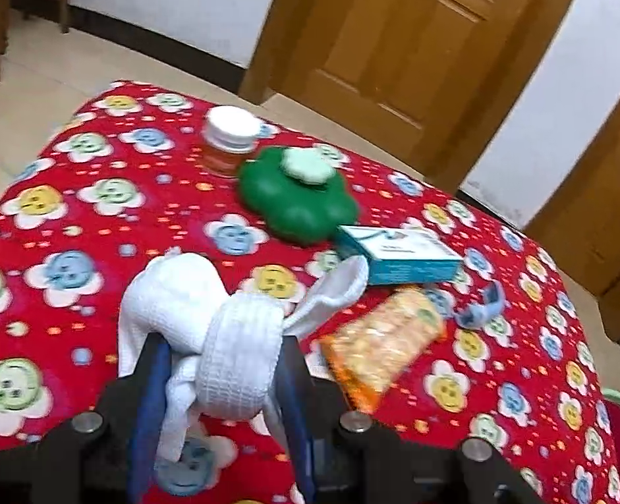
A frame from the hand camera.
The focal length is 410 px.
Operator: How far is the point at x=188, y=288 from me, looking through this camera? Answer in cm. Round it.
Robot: 11 centimetres
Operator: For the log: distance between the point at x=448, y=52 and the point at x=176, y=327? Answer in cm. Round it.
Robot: 169 centimetres
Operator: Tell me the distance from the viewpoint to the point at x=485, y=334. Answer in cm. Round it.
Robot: 31 centimetres
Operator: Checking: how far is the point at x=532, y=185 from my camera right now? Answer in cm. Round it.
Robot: 147 centimetres
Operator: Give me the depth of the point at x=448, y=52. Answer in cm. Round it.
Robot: 144 centimetres
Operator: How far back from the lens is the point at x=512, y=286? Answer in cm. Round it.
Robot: 38 centimetres
